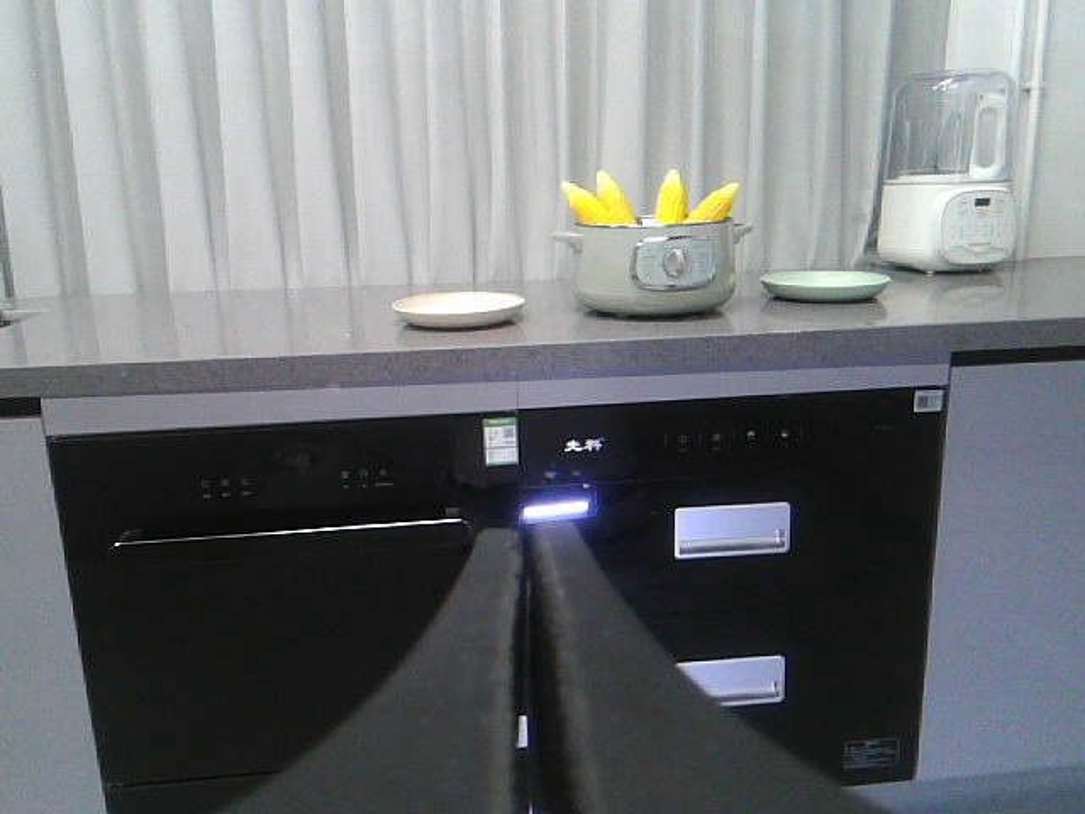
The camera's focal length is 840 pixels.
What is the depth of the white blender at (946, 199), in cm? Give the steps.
True size ≈ 36.6 cm
Edges: (946, 72), (946, 270)
Apparent size = 270 - 72 = 198 px
Depth = focal length × true size / apparent size = 840 × 36.6 / 198 = 155.3 cm
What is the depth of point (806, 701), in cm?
122.2
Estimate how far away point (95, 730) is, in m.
1.130
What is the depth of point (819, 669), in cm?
120.9
